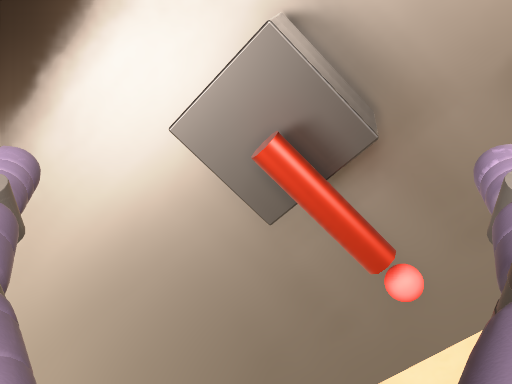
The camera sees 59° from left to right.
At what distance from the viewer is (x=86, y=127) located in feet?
1.258

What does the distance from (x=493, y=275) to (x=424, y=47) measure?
7.90 inches

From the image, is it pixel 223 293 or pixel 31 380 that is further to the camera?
pixel 223 293

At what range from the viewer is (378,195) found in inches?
14.31

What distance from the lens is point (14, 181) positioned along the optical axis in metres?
0.121

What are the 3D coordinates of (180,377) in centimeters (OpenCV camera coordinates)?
(-8.4, 20.7, 50.0)

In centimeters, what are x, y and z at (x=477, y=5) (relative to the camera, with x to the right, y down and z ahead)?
(14.5, -12.2, 29.3)

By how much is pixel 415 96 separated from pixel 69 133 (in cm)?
28.5

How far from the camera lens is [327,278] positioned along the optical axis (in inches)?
16.04

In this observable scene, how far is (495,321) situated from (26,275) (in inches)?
19.33

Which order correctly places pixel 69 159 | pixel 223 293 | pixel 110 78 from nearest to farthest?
pixel 110 78
pixel 69 159
pixel 223 293

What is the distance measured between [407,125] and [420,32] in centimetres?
6.6

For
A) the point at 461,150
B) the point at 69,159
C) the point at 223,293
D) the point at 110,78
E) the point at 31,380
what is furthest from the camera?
the point at 223,293

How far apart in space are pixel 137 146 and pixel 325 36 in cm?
17.9

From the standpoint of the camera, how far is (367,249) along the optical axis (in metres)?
0.282

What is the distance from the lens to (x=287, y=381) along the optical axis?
0.473 meters

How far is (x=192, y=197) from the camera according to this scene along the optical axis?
0.395 metres

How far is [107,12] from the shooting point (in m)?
0.338

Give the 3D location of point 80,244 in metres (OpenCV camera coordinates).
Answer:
(-0.173, 0.052, 0.441)

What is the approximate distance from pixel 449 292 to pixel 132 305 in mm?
307

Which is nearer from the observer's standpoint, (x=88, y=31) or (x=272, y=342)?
(x=88, y=31)

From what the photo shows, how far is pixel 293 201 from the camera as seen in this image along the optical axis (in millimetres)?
312

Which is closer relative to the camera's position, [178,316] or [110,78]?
[110,78]
